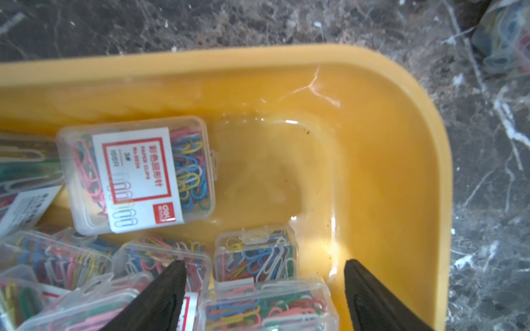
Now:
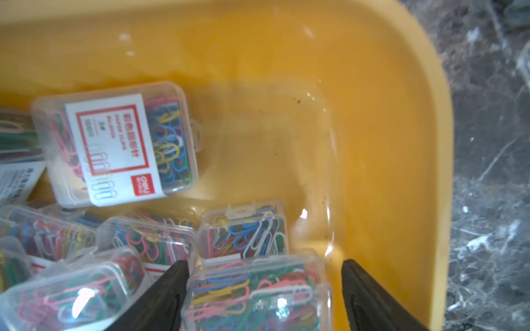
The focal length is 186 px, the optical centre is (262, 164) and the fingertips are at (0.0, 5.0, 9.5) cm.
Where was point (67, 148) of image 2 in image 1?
[87, 175]
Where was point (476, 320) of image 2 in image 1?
out of view
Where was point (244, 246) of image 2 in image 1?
[257, 270]
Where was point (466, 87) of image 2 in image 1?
[453, 123]
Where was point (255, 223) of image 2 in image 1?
[268, 249]
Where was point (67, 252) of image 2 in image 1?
[78, 279]
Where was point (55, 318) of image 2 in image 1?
out of view
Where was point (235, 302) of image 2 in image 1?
[247, 329]
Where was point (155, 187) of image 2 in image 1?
[176, 214]
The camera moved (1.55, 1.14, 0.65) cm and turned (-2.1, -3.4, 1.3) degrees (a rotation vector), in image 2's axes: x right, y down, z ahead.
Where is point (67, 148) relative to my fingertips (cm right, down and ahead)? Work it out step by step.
Same point in image 1: (87, 175)
Lens distortion: small
Without the rotation = (87, 175) rotated by (2.1, 3.4, -1.3) degrees = (107, 171)
Disparity in x = 107 - 67 = 40 px
Pixels from centre = 107 - 262 = -155 px
Depth = (focal length · move right - pixels from centre · move ahead) / disparity = (186 · 1.55 - (-155) · 0.65) / 40 = (288.3 - (-100.75)) / 40 = 389.05 / 40 = 9.7 cm
Right of the camera = (x - centre x) · depth / focal length = (67 - 262) · 9.7 / 186 = -10.2 cm
Down from the camera = (y - centre y) · depth / focal length = (148 - 164) · 9.7 / 186 = -0.8 cm
From the fingertips = (right, down, depth) - fingertips = (-10.2, -0.8, 9.7) - (0.0, 5.0, 9.5) = (-10.2, -5.8, 0.2) cm
Would the fingertips close on that exact spot? no
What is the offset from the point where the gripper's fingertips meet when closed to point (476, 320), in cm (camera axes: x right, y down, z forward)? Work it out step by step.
Same point in image 1: out of view, so can't triangulate
Estimated depth ≈ 15.9 cm
Right of the camera ≈ 18.4 cm
Down from the camera ≈ 12.5 cm
From the fingertips = (right, down, depth) - fingertips = (18.4, 12.5, 15.9) - (0.0, 5.0, 9.5) = (18.4, 7.5, 6.4) cm
Would the fingertips close on that exact spot? no
